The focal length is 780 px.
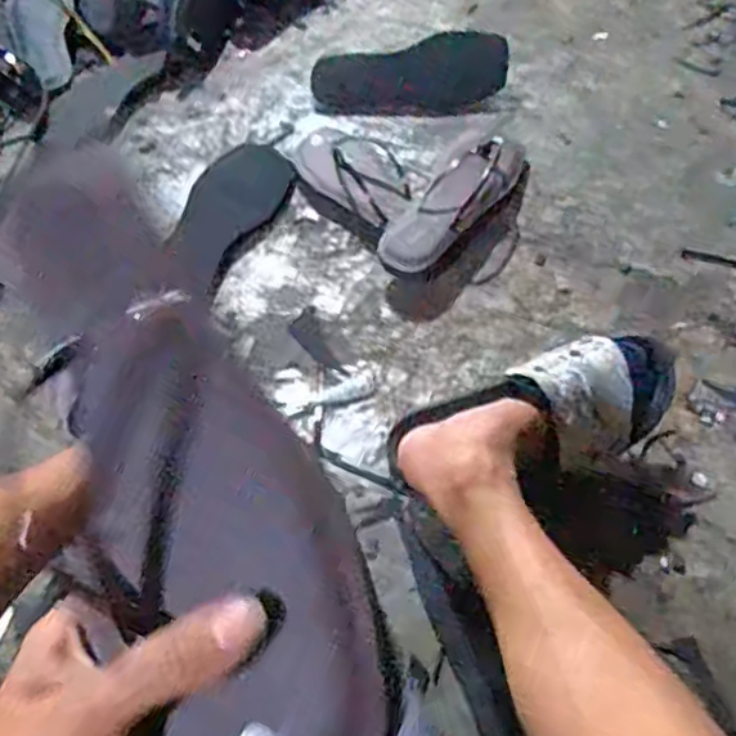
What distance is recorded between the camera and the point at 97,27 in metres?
1.12

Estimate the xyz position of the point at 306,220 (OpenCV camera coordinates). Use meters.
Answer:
(-0.073, -0.177, 0.941)

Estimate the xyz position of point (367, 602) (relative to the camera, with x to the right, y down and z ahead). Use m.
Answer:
(0.000, 0.081, 0.271)

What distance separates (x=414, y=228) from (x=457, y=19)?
493mm

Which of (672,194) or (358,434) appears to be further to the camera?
(672,194)

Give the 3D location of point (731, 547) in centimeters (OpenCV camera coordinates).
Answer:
(30.5, 15.0, 65.6)

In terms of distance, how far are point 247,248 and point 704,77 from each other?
65.8 cm

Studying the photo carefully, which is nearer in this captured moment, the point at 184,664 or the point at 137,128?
the point at 184,664

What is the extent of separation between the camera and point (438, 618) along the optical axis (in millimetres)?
627

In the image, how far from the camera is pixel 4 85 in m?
1.05

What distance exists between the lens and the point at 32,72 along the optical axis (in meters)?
1.08

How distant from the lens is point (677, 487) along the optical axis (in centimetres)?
68.2

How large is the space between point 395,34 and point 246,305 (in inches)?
21.85

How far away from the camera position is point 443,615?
62.8cm

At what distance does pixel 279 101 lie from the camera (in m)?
1.07

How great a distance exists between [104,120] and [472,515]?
770mm

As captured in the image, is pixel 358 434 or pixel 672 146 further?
pixel 672 146

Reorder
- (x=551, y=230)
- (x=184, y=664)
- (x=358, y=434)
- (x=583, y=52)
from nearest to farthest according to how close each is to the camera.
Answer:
1. (x=184, y=664)
2. (x=358, y=434)
3. (x=551, y=230)
4. (x=583, y=52)

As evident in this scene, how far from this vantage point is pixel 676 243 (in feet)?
2.85

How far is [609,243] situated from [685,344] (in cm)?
15.1

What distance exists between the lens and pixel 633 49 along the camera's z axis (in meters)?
1.10

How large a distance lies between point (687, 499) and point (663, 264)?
0.29 m

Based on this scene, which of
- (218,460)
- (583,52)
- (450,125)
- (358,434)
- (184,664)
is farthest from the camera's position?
(583,52)
